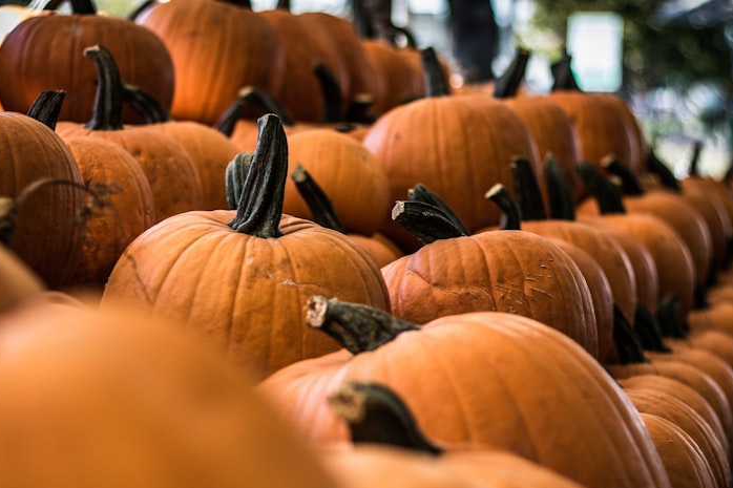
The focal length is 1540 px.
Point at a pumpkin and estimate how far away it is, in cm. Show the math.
Location: (493, 398)
Endpoints: (310, 322), (663, 467)
Apparent size = sqrt((663 - 310)^2 + (467 - 322)^2) = 382 px
True size: about 26.6 cm
Distance from the camera = focal length * true size / apparent size = 1540 * 26.6 / 382 = 107.2 cm
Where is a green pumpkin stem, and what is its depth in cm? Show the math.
Location: (264, 183)
Endpoints: (255, 235), (276, 114)
Apparent size = sqrt((276 - 255)^2 + (235 - 114)^2) = 123 px
True size: about 10.7 cm
Distance from the camera = focal length * true size / apparent size = 1540 * 10.7 / 123 = 134.0 cm
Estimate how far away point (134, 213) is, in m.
1.498
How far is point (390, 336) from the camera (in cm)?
111.3
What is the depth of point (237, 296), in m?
1.293
